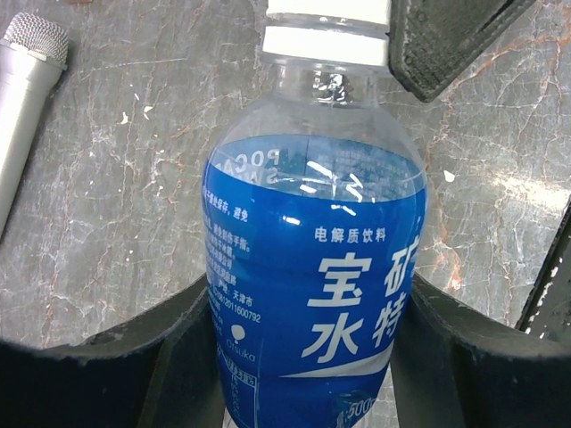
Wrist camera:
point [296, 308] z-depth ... 8.0 cm
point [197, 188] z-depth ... 32.2 cm
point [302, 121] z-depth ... 8.3 cm
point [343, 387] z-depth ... 9.0 cm
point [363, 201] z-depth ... 7.7 cm
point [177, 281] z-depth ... 32.1 cm
